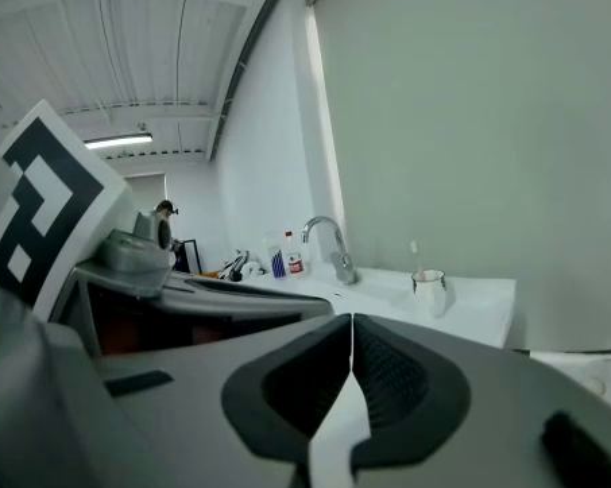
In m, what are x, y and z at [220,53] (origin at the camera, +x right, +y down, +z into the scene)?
(-1.016, -1.928, 1.590)

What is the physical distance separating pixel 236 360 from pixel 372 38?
1.11 metres

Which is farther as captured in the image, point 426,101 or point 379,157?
point 379,157

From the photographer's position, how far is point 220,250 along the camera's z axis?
14.032 ft

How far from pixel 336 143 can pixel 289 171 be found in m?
0.31

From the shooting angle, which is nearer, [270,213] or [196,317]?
[196,317]

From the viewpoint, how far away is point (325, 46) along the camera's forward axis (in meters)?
0.85

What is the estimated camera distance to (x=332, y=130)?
95.6cm

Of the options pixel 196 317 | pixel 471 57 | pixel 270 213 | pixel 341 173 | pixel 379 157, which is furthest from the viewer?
pixel 270 213

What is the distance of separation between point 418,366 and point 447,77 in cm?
78.4

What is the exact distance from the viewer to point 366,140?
2.566 ft

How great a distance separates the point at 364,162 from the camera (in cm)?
81.9

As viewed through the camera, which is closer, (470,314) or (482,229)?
(470,314)

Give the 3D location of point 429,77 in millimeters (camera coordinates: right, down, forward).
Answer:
(397, -562, 463)

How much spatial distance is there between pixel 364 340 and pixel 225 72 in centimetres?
259.6

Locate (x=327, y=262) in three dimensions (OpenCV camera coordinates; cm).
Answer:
(10.2, 8.9, 98.1)

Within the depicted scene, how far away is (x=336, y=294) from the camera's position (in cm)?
70.5

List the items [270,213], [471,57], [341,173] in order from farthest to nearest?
[270,213] → [341,173] → [471,57]

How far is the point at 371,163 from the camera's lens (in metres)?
0.79

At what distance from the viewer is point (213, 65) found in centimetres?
175.7

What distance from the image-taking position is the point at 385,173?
29.10 inches

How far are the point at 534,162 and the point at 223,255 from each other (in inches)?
182.56

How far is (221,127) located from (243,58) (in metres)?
1.53
